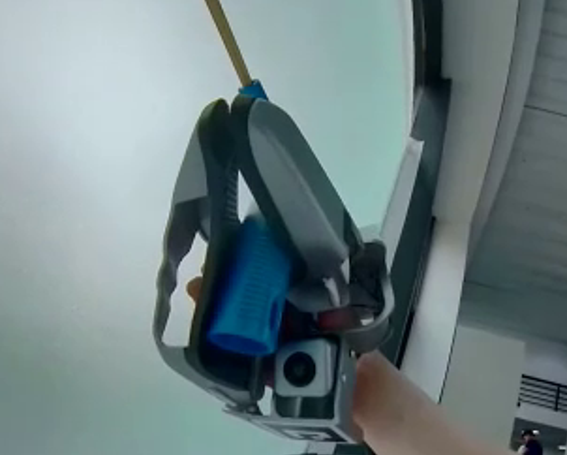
- depth of point (545, 279): 1.95 meters
- point (492, 89) camera depth: 1.09 meters
- additional distance point (560, 241) beyond point (391, 79): 0.99 meters
